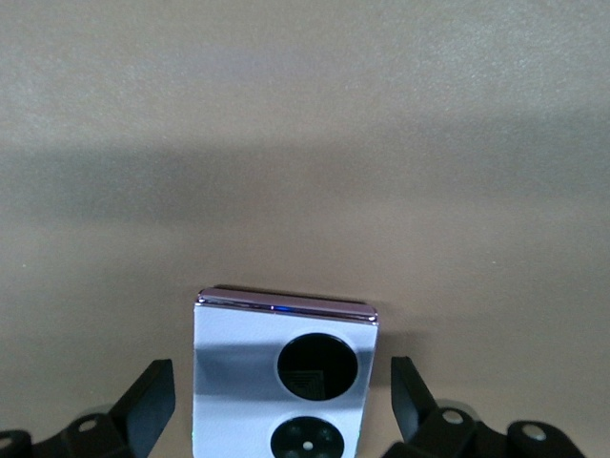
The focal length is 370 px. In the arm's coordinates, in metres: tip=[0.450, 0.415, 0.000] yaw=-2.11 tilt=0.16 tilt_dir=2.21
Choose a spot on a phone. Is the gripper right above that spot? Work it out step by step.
Phone: at (281, 374)
Where the gripper would land: (283, 364)
Gap right in the picture ~ 0.002 m
Gap up in the picture ~ 0.010 m, ignoring height (the point only appears below the landing spot because of the viewpoint)
Picture right, in the arm's axes = (cos(yaw), sin(yaw)) = (cos(-2.11), sin(-2.11)) = (-0.513, -0.858)
Picture up, in the arm's axes = (-sin(yaw), cos(yaw)) = (0.858, -0.513)
Move = gap right * picture right + gap up * picture up = 0.002 * (-0.513, -0.858) + 0.010 * (0.858, -0.513) = (0.008, -0.007) m
New position = tip + move = (0.450, 0.415) + (0.008, -0.007) = (0.458, 0.408) m
Length of the move = sqrt(0.008**2 + (-0.007)**2) = 0.011 m
Lined up (within 0.02 m)? 0.011 < 0.02, so yes
